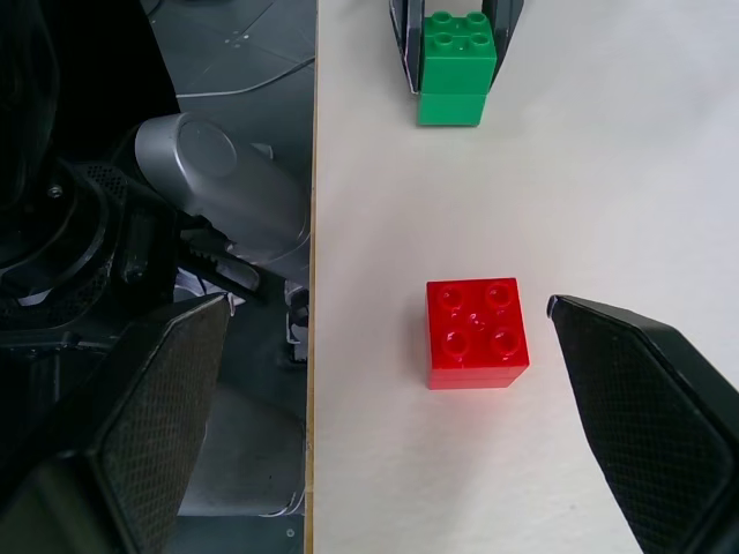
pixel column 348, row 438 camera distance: 6.7in
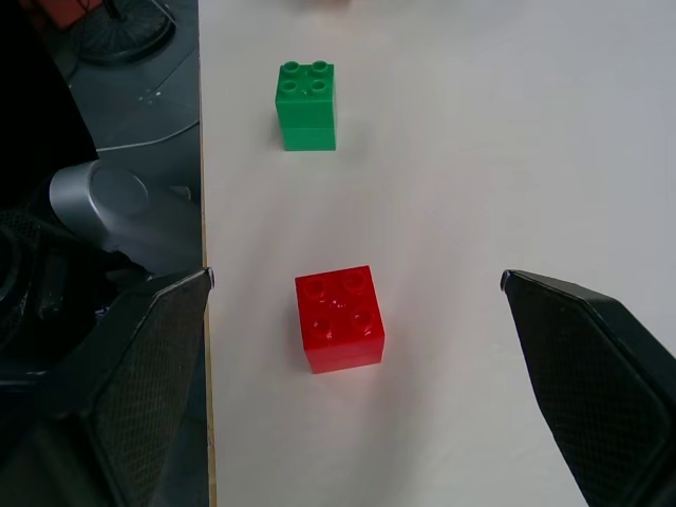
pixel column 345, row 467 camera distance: 6.4in
